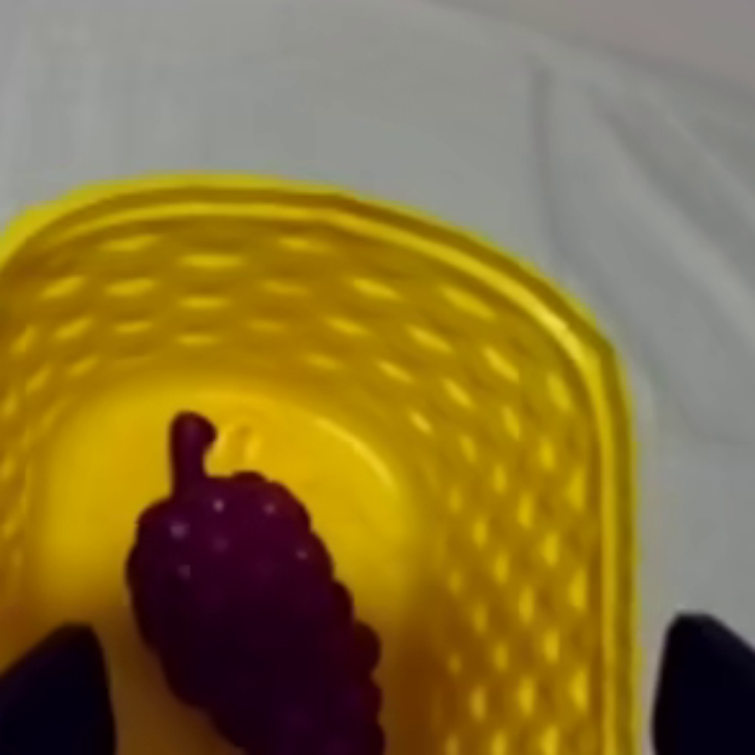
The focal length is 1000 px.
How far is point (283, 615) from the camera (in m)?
0.317
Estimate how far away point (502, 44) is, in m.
0.488
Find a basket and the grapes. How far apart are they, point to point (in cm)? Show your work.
Basket: pixel (561, 412), depth ≈ 31.3 cm
Grapes: pixel (260, 635), depth ≈ 31.1 cm
Offset in the image plane ≈ 11.9 cm
Depth offset = 31.3 − 31.1 = 0.2 cm
Straight-line distance = √(offset in the image plane² + depth offset²) = √(11.9² + 0.2²) = 11.9 cm
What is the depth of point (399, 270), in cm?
31.2
